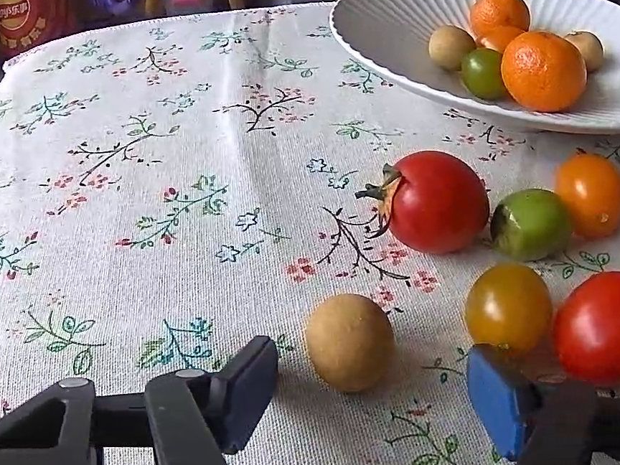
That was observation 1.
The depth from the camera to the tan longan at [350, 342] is 15 centimetres.
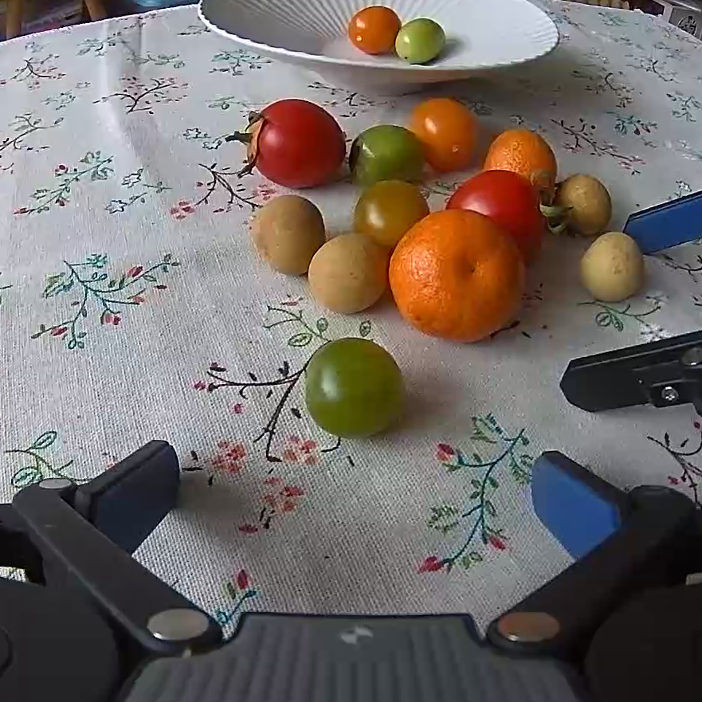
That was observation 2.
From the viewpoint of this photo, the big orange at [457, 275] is 17 centimetres away.
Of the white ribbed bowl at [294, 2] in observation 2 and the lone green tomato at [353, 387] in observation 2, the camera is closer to the lone green tomato.
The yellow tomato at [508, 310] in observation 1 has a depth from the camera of 15 centimetres.
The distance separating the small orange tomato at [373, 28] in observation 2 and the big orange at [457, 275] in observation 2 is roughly 22 centimetres.
